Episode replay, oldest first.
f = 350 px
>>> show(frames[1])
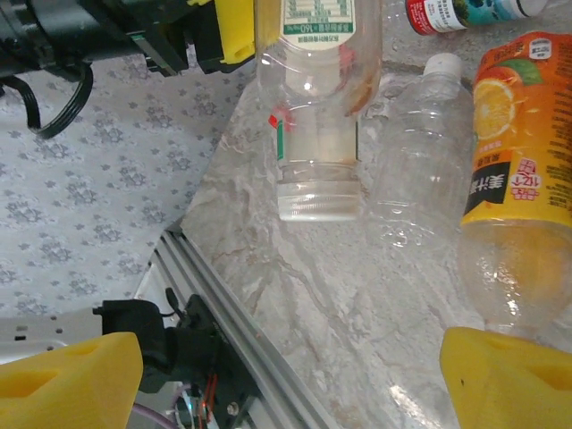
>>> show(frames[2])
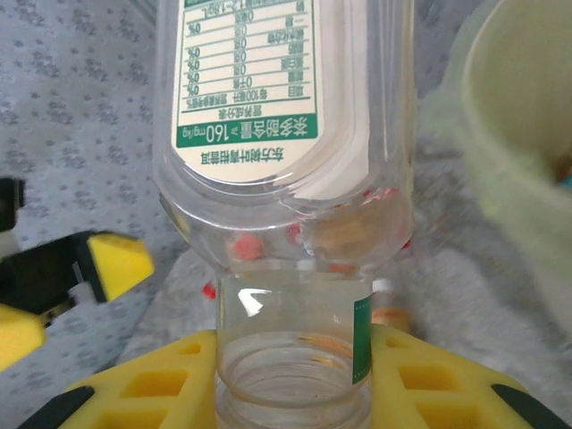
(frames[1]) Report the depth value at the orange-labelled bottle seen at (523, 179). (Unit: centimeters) 19 cm
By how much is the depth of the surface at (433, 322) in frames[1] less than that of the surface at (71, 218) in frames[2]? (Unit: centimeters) 43 cm
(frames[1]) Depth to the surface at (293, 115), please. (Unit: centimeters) 15 cm
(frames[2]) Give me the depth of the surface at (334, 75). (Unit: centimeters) 8 cm
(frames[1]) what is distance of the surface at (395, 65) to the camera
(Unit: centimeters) 37 cm
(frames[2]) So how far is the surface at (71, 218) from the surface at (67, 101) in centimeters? 23 cm
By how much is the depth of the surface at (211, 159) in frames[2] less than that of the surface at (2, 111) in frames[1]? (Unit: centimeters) 41 cm
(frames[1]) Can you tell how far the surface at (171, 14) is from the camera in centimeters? 15 cm
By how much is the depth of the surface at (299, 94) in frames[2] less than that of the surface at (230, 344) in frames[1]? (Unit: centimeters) 36 cm
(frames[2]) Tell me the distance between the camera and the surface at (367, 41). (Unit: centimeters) 8 cm
